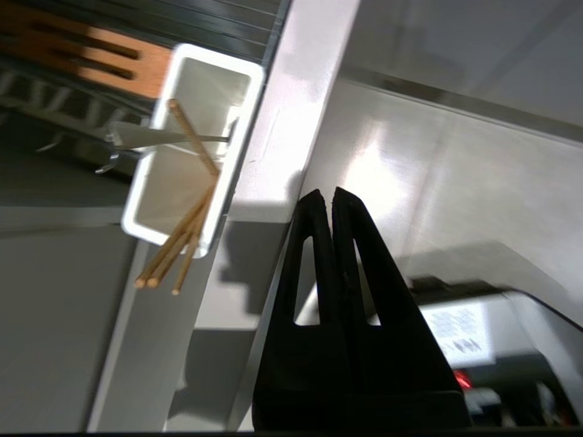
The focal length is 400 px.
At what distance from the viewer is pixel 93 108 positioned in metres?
0.434

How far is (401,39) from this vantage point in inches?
23.13

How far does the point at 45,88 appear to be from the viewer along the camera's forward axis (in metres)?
0.427

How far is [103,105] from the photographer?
43.1 centimetres

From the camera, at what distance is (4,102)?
0.430 metres

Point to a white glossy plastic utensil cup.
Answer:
(184, 152)

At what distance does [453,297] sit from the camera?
0.652m

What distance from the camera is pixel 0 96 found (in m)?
0.428

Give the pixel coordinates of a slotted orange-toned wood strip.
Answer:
[91,54]
